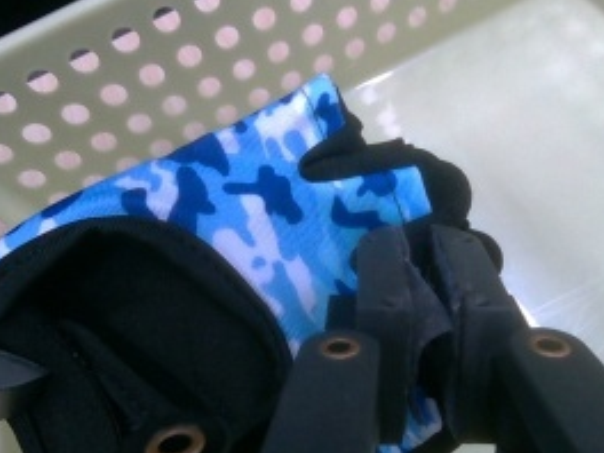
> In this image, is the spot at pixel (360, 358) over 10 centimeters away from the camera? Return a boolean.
false
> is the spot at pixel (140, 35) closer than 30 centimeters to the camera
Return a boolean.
true
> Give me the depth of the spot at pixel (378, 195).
approx. 9.5 centimeters
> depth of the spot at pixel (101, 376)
approx. 11.7 centimeters
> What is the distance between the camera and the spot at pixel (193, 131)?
approx. 21.4 centimeters
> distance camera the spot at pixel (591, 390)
approx. 5.6 centimeters
